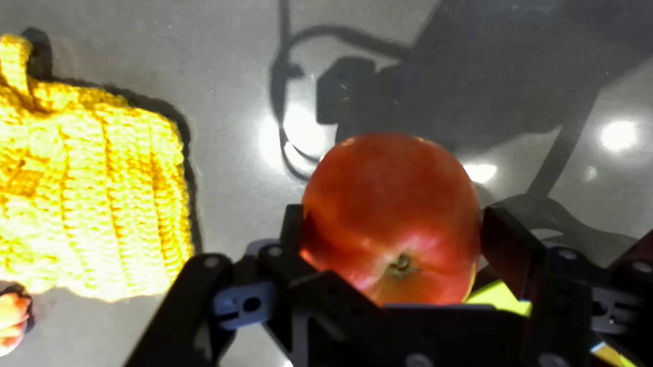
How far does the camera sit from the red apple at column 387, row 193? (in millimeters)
Somewhere near 136 mm.
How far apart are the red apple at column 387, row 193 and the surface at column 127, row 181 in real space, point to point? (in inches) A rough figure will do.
Straight line: 7 in.
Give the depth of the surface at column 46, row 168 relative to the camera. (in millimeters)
Somewhere near 246 mm.
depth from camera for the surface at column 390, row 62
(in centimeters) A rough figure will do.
The depth is 24 cm.
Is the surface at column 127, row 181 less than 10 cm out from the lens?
No.
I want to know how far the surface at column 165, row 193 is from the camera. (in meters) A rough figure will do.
0.26 m, roughly.
